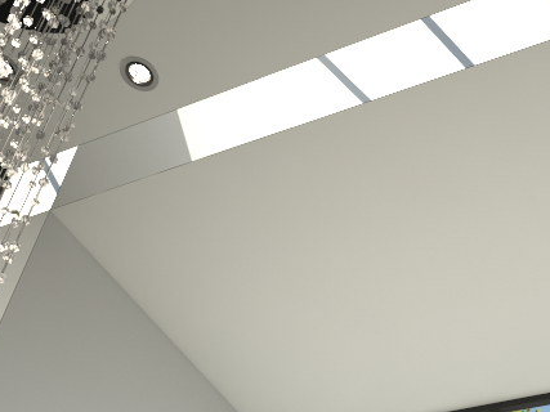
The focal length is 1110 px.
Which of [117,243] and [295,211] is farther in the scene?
[117,243]

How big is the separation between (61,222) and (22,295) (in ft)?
1.98

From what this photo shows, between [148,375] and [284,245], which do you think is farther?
[148,375]

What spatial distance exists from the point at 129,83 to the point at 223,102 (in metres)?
0.47

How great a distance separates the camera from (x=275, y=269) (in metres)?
6.69

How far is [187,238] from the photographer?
6686 millimetres

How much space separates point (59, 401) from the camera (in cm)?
636

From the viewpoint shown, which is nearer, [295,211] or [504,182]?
[504,182]

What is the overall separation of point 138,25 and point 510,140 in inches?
72.0

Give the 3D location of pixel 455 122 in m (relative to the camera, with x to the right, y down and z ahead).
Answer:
(0.88, -0.40, 5.70)

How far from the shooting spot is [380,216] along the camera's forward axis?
20.4ft

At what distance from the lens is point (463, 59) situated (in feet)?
17.9

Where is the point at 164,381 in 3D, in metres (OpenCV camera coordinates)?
(-0.71, 1.08, 7.17)

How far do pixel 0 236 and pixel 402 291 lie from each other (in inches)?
86.9

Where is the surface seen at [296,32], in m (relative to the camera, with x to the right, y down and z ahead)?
(0.11, -0.76, 5.60)

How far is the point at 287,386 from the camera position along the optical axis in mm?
7415

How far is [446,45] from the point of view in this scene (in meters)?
5.44

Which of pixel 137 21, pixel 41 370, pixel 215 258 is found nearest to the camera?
pixel 137 21

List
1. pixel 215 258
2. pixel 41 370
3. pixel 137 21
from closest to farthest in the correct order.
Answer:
1. pixel 137 21
2. pixel 41 370
3. pixel 215 258

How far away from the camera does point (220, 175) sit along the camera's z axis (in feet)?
20.7

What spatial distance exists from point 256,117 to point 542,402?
8.22ft

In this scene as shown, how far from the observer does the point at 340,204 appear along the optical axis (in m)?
6.23

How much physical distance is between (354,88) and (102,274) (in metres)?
2.13
